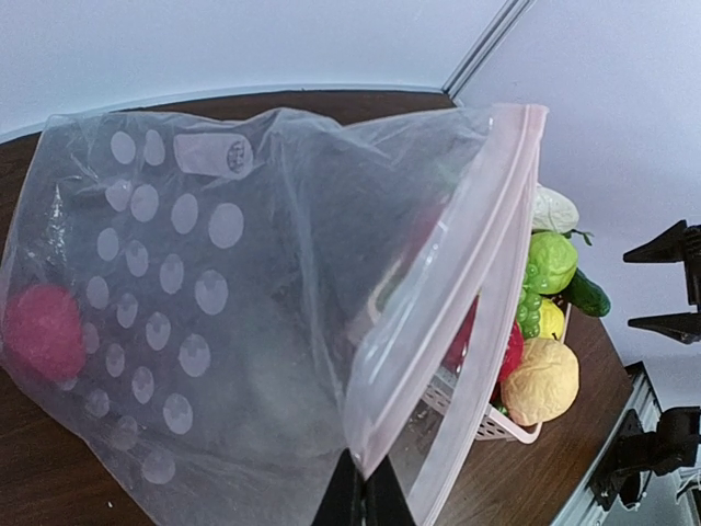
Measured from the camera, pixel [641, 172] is 48.8cm away.
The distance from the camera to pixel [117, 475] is 21.4cm.
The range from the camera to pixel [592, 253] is 60.6cm.
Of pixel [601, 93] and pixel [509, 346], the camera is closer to pixel [509, 346].
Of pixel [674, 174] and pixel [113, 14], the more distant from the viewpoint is pixel [674, 174].
